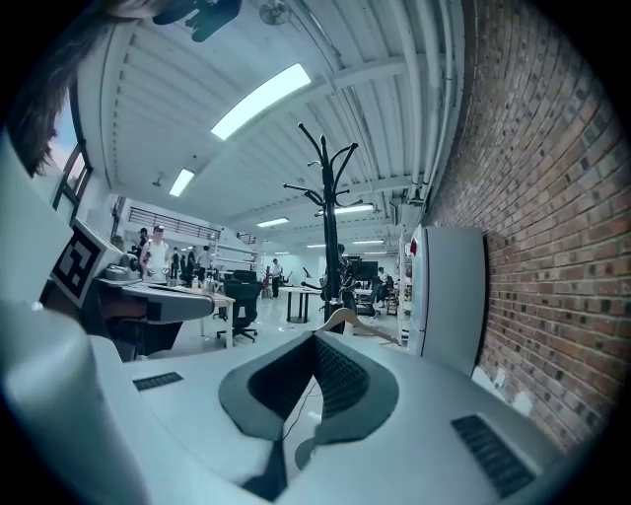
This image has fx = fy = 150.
Query: Camera distance of the rack at <331, 228> (feet)? Answer in a sentence.
Result: From where the picture was taken, the rack at <331, 228> is about 1.8 feet away.
